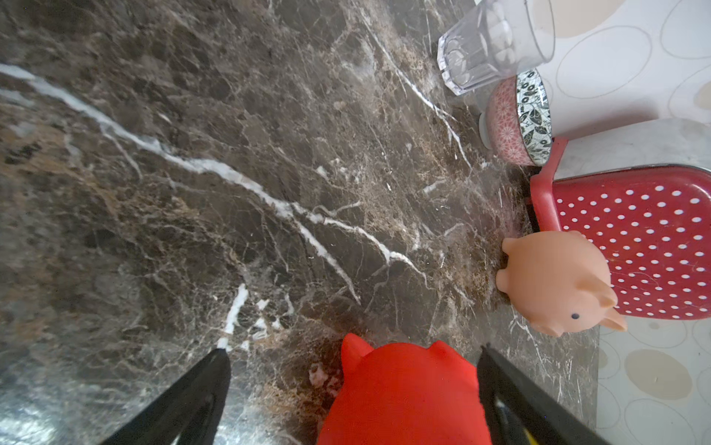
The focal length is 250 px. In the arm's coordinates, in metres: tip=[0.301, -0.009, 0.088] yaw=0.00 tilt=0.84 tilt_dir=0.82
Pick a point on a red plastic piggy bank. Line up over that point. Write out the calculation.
Red plastic piggy bank: pixel (408, 396)
Going straight down, the gripper lands at: (276, 319)
Error right in the picture ≈ 0.042 m
Error up in the picture ≈ -0.028 m
Picture right, in the arm's axes = (cos(yaw), sin(yaw)) = (cos(0.00), sin(0.00)) = (1.000, 0.000)
Picture up, in the arm's axes = (-sin(yaw), cos(yaw)) = (0.000, 1.000)
Move = error right × picture right + error up × picture up = 0.042 × (1.000, 0.000) + (-0.028) × (0.000, 1.000) = (0.042, -0.028) m
Goal = tip + move = (0.301, -0.009) + (0.042, -0.028) = (0.343, -0.037) m
Length of the move = √(0.042² + (-0.028)²) = 0.050 m
Lined up to begin with (within 0.02 m)? 0.050 ≥ 0.02, so no
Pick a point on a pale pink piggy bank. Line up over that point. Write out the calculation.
Pale pink piggy bank: pixel (554, 280)
Going straight down, the gripper lands at: (276, 319)
Error right in the picture ≈ 0.293 m
Error up in the picture ≈ 0.008 m
Picture right, in the arm's axes = (cos(yaw), sin(yaw)) = (cos(0.00), sin(0.00)) = (1.000, 0.000)
Picture up, in the arm's axes = (-sin(yaw), cos(yaw)) = (0.000, 1.000)
Move = error right × picture right + error up × picture up = 0.293 × (1.000, 0.000) + 0.008 × (0.000, 1.000) = (0.293, 0.008) m
Goal = tip + move = (0.301, -0.009) + (0.293, 0.008) = (0.594, -0.001) m
Length of the move = √(0.293² + 0.008²) = 0.293 m
Lined up to begin with (within 0.02 m)? 0.293 ≥ 0.02, so no
